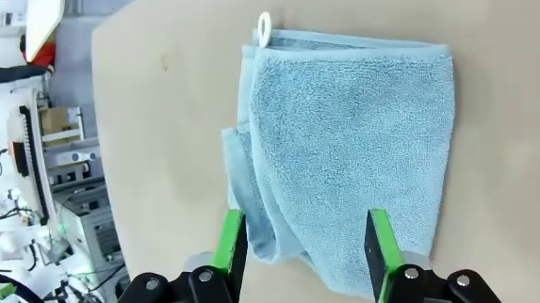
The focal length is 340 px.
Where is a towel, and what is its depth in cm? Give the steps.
Pixel: (340, 135)
Edges: (315, 270), (351, 37)
Apparent size = sqrt((351 - 315)**2 + (270 - 37)**2) = 236 px
Actual size ~ 17.5 cm
Distance from the camera = focal length * actual size / apparent size = 340 * 17.5 / 236 = 25.2 cm
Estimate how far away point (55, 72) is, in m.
3.595
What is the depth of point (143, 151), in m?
0.452
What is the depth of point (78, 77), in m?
2.998
